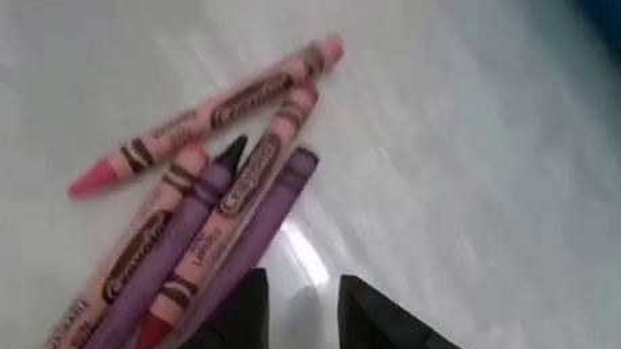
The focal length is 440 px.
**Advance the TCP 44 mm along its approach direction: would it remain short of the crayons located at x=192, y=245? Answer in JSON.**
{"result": false}

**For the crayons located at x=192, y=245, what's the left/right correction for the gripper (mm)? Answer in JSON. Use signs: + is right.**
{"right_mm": -31}

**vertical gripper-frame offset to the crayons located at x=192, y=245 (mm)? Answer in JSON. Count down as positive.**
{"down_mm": -4}

